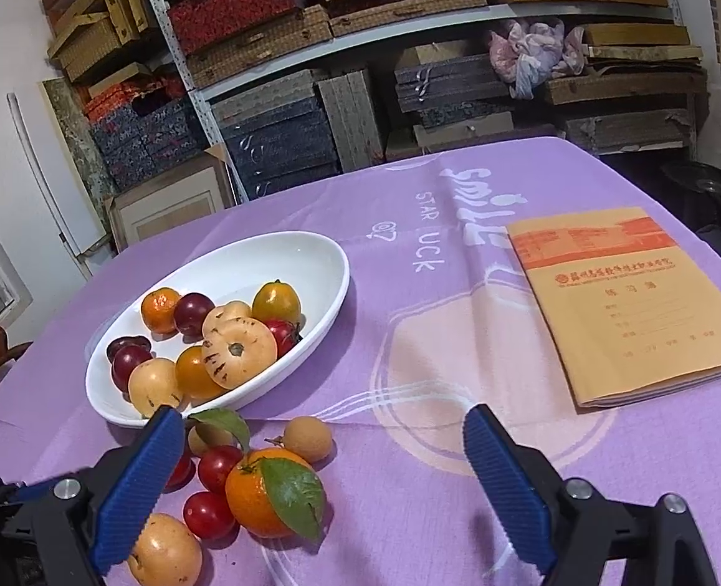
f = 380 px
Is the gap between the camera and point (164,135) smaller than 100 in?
yes
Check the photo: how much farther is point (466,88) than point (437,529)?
38.1 in
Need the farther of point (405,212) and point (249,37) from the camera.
point (249,37)
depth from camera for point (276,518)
5.7 in
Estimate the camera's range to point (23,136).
39.2 in
